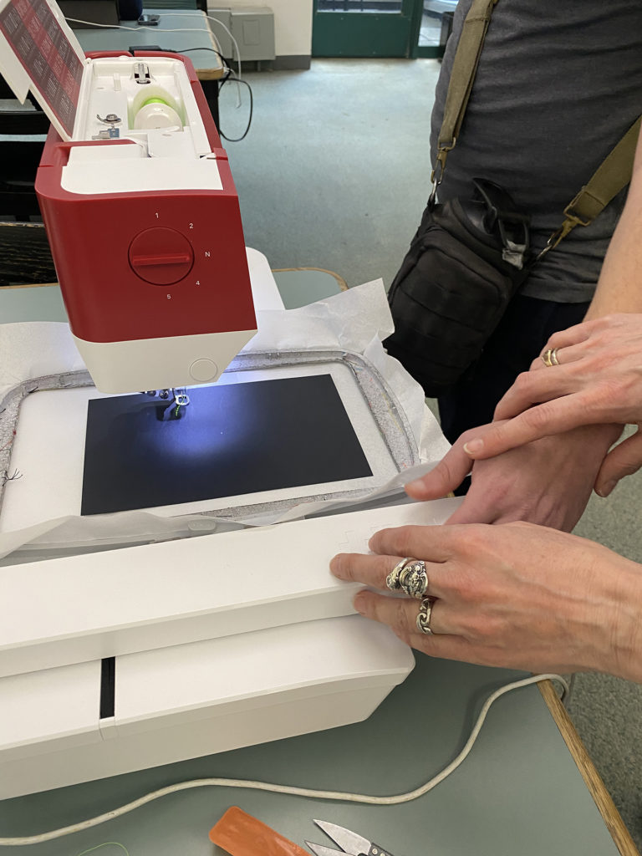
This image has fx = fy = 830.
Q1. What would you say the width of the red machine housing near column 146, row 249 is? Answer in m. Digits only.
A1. 0.143

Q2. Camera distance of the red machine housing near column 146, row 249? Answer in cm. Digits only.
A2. 49.0

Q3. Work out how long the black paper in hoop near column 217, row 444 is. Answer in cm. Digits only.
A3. 19.9

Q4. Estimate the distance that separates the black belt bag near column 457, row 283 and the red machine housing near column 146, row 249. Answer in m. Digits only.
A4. 0.361

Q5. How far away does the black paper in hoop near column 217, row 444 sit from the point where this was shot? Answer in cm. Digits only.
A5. 61.5

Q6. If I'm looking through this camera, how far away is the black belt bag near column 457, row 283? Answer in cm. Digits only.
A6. 76.8

